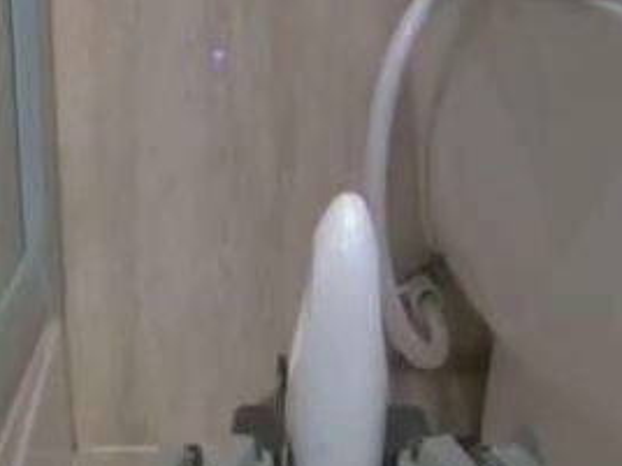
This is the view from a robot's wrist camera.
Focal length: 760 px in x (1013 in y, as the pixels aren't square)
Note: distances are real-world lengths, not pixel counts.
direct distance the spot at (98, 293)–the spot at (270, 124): 20.2 cm
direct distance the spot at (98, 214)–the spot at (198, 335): 13.8 cm
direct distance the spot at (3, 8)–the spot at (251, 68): 22.2 cm
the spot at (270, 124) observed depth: 72.6 cm
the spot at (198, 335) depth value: 76.2 cm
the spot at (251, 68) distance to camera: 71.1 cm
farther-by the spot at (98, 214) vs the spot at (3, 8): 9.3 cm
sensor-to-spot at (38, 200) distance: 65.4 cm
